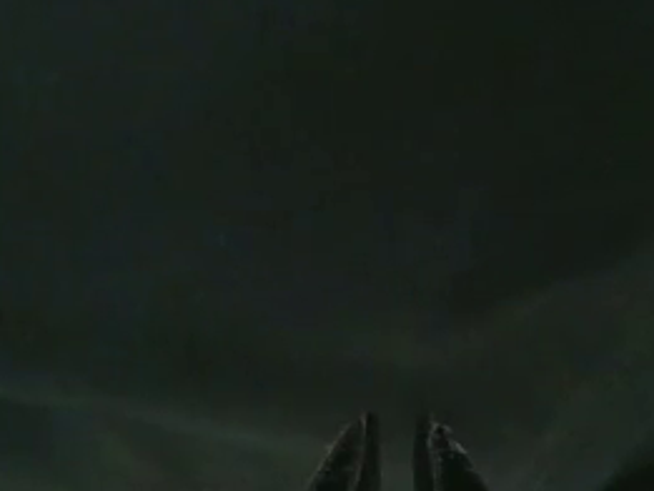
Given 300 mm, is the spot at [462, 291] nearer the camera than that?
Yes.

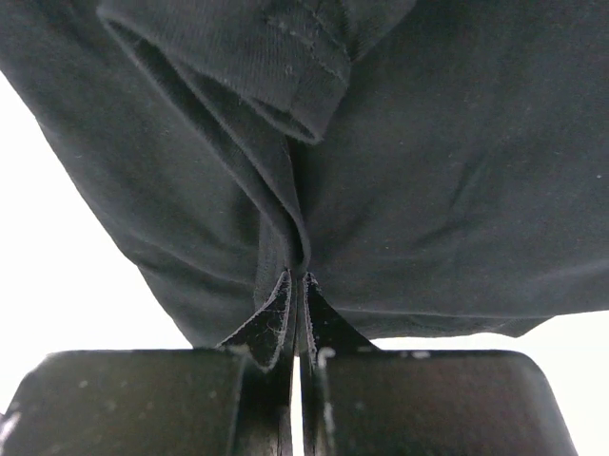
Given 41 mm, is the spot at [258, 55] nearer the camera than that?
No.

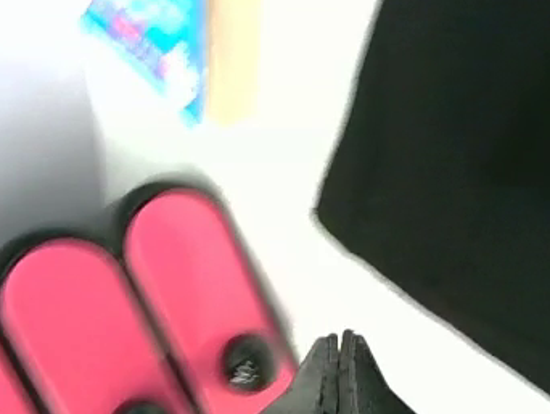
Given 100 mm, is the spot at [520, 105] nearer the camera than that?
No.

